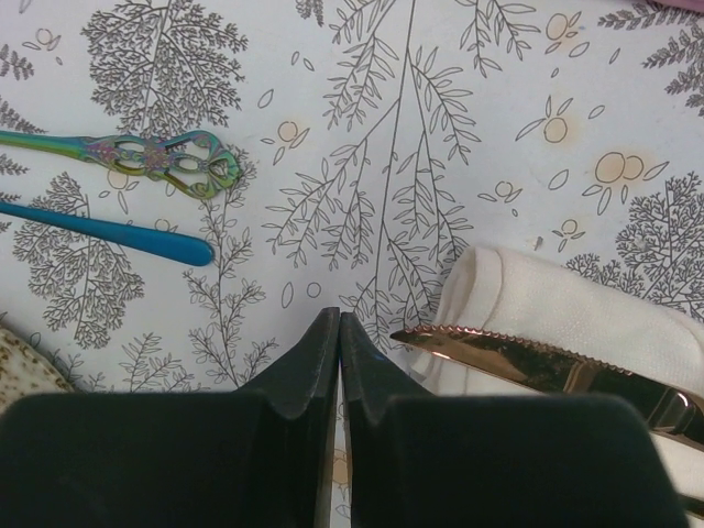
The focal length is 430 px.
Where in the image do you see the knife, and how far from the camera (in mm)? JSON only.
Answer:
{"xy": [517, 354], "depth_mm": 152}

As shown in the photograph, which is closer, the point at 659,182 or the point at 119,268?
the point at 659,182

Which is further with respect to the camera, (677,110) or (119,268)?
(119,268)

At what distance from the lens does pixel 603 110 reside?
0.149m

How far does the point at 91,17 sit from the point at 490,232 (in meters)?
0.169

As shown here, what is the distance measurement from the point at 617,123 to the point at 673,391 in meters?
0.096

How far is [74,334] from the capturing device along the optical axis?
0.626 ft

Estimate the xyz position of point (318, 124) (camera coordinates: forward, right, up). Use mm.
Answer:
(160, -9, 53)

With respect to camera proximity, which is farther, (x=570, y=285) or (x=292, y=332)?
(x=292, y=332)

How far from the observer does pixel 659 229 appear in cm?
15.7

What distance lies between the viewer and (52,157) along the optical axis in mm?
173

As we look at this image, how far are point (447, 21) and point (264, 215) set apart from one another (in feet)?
0.312

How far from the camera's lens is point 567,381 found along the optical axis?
0.500 feet

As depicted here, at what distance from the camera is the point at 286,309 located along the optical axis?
0.584ft

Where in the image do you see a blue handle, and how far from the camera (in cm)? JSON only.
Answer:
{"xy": [110, 231], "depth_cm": 17.5}

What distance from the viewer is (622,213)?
15.7cm

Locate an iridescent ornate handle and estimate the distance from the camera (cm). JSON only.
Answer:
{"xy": [165, 154], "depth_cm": 16.4}

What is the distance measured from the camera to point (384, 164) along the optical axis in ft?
0.527

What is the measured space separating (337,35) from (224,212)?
0.078 m

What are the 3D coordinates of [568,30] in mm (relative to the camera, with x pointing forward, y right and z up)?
(144, 76, 80)
